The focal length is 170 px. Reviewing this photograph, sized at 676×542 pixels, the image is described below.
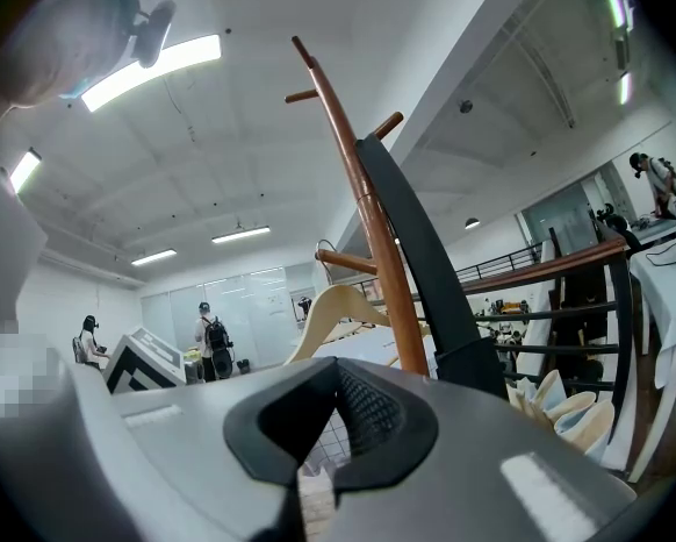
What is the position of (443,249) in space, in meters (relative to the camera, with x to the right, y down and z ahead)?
(0.103, -0.021, 0.156)

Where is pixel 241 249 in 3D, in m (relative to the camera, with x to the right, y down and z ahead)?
(-2.641, -0.591, 4.402)

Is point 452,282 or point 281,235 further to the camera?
point 281,235

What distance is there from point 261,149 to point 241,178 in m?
0.77

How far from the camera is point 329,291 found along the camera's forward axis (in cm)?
22.8

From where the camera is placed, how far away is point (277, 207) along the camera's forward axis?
3.96 m

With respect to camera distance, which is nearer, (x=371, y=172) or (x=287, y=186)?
(x=371, y=172)

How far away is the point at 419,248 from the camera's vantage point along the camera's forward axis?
0.16 m

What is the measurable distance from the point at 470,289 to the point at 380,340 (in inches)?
27.51

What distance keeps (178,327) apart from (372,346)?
16.340 ft

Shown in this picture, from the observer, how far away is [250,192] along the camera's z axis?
127.23 inches

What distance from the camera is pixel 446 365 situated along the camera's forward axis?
12.9cm

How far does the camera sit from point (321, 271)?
4.77 meters

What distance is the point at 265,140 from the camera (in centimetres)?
223.7

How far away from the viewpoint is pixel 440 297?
14.5 centimetres

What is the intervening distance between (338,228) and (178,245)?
4617mm

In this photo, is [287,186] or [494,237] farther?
[494,237]

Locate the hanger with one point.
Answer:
(332, 315)
